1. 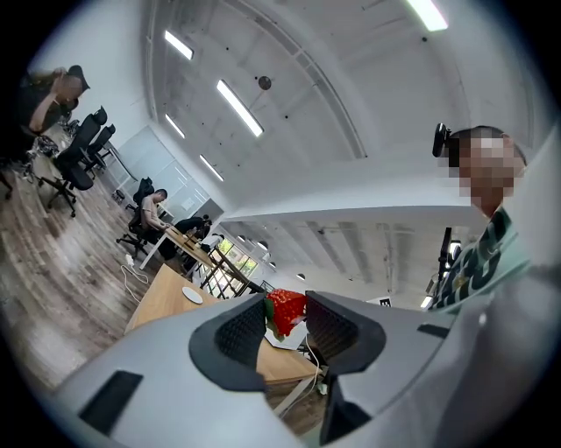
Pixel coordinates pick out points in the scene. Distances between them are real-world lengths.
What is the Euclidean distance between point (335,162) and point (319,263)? Approx. 19.8 ft
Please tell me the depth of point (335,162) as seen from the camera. Approx. 7.8 ft
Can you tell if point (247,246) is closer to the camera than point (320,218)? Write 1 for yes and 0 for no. 0
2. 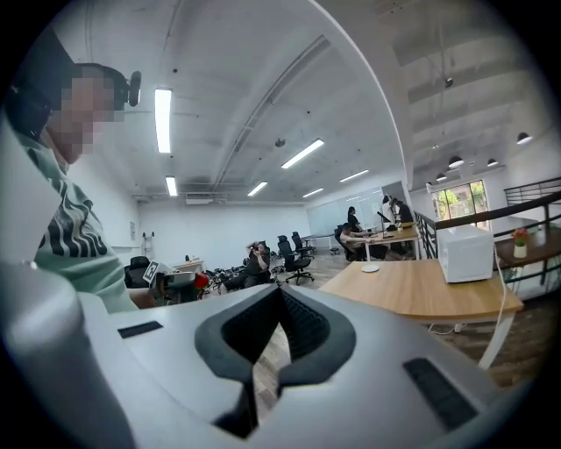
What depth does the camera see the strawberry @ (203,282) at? Approx. 0.9 ft
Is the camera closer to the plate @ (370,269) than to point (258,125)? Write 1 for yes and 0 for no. 1
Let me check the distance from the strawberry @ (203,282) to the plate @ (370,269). Approx. 4.0 ft
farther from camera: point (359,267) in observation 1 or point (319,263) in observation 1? Point (319,263) in observation 1
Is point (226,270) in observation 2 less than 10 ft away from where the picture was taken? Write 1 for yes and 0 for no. 0
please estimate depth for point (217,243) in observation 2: Approx. 15.9 ft
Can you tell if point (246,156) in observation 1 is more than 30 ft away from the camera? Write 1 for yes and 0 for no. 0
